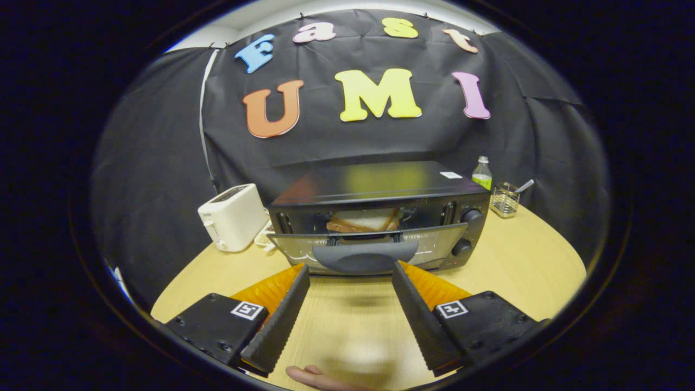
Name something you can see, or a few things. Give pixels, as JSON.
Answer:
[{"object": "oven door", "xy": [369, 247]}]

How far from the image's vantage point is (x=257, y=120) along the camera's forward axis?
66.1 cm

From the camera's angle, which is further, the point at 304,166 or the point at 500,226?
the point at 304,166

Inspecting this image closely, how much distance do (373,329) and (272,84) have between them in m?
1.055

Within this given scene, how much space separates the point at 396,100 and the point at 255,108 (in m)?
0.650

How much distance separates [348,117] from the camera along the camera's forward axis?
2.121 ft

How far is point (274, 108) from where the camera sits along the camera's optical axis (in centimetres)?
64.7

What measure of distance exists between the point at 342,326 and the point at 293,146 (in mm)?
724

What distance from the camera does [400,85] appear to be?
59.1 centimetres

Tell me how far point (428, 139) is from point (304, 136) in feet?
1.675

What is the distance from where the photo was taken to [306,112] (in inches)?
25.52

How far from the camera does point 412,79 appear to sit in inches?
22.64

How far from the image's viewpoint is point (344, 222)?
239mm

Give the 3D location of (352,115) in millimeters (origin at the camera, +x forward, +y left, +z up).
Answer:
(644, -3, 404)

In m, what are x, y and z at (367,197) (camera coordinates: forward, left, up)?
(0.223, -0.019, 0.008)

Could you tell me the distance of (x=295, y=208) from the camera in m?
0.229

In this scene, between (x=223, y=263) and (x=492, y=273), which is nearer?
(x=492, y=273)

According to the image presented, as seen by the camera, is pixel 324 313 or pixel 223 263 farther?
pixel 223 263
